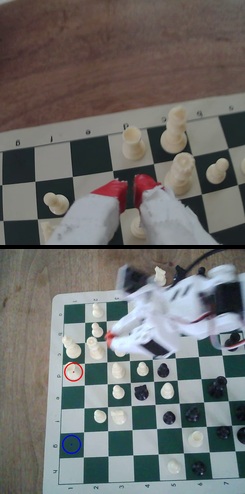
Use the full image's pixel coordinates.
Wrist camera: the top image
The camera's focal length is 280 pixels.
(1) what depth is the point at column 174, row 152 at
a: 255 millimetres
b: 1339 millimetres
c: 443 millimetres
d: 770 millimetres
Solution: a
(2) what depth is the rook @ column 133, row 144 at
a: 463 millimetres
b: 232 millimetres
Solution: b
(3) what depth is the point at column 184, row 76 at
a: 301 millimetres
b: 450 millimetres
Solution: a
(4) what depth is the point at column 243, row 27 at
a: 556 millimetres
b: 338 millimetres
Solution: b
